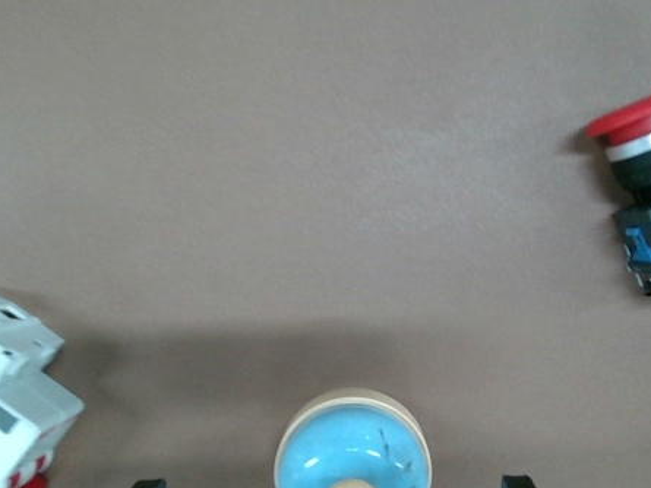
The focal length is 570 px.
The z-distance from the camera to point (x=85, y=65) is 0.240 m.
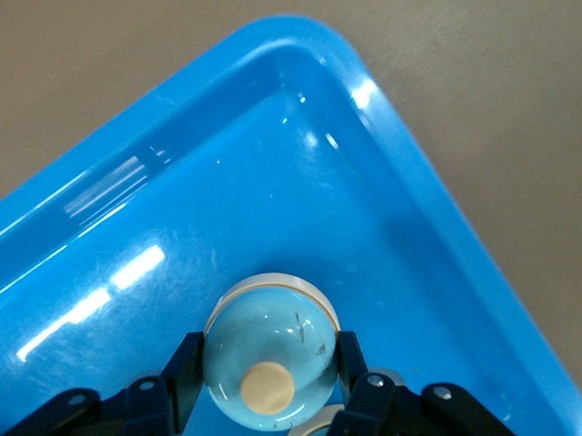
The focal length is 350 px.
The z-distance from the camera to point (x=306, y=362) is 0.128 m.
